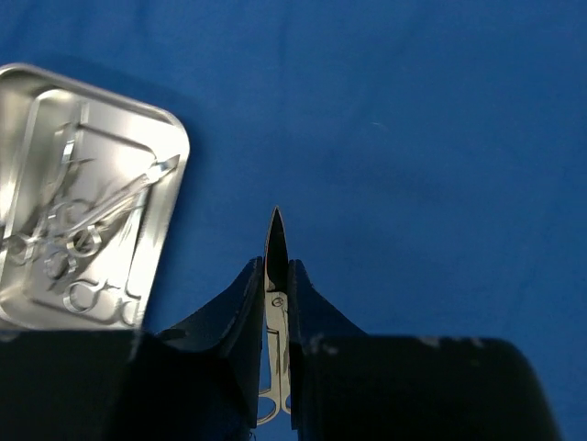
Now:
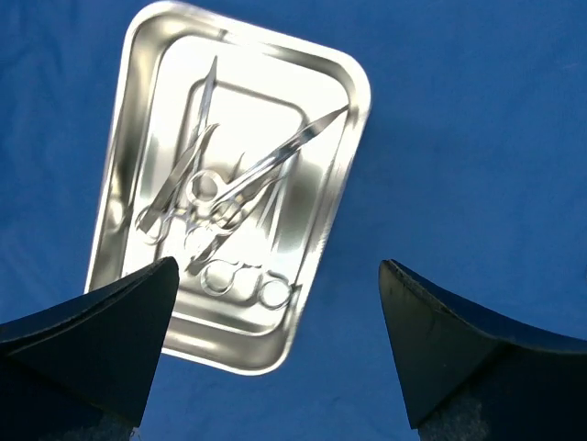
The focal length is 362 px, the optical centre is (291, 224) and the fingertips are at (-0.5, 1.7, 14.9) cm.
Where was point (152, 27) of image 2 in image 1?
[14, 82]
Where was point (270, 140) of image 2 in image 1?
[126, 175]
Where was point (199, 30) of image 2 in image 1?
[57, 85]
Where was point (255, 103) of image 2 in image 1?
[114, 144]
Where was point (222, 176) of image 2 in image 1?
[83, 206]
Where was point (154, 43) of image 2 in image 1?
[20, 94]
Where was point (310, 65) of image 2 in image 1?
[155, 118]
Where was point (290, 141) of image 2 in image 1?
[140, 178]
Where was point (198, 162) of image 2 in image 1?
[62, 194]
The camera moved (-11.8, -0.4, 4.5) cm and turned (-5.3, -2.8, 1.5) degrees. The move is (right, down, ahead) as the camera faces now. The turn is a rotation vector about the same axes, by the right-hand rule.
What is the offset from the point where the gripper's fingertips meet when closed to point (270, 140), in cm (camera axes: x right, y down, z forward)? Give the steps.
In image 1: (126, 175)
Lens distortion: small
Without the rotation = (126, 175) rotated by (5.3, 2.8, -1.5) degrees = (143, 146)
Shift in x = 143 - 270 = -127 px
Pixels from centre = 143 - 291 = -148 px
Depth = (focal length * move right - pixels from centre * move ahead) / shift = (362 * (-11.8) - (-148) * 4.5) / (-127) = (-4271.6 - (-666)) / (-127) = -3605.6 / (-127) = 28.4 cm
Right of the camera = (x - centre x) * depth / focal length = (270 - 291) * 28.4 / 362 = -1.6 cm
Down from the camera = (y - centre y) * depth / focal length = (140 - 224) * 28.4 / 362 = -6.6 cm
From the fingertips = (right, down, depth) - fingertips = (-1.6, -6.6, 28.4) - (-0.5, 1.7, 14.9) = (-1.1, -8.3, 13.5) cm
Between the fingers? no
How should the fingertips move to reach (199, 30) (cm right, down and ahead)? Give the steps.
In image 1: (57, 85)
Lens distortion: small
Without the rotation = (57, 85) rotated by (5.3, 2.8, -1.5) degrees = (69, 56)
Shift in x = 69 - 199 = -130 px
Pixels from centre = 69 - 291 = -222 px
Depth = (focal length * move right - pixels from centre * move ahead) / shift = (362 * (-11.8) - (-222) * 4.5) / (-130) = (-4271.6 - (-999)) / (-130) = -3272.6 / (-130) = 25.2 cm
Right of the camera = (x - centre x) * depth / focal length = (199 - 291) * 25.2 / 362 = -6.4 cm
Down from the camera = (y - centre y) * depth / focal length = (30 - 224) * 25.2 / 362 = -13.5 cm
From the fingertips = (right, down, depth) - fingertips = (-6.4, -13.5, 25.2) - (-0.5, 1.7, 14.9) = (-5.9, -15.2, 10.3) cm
Between the fingers? no
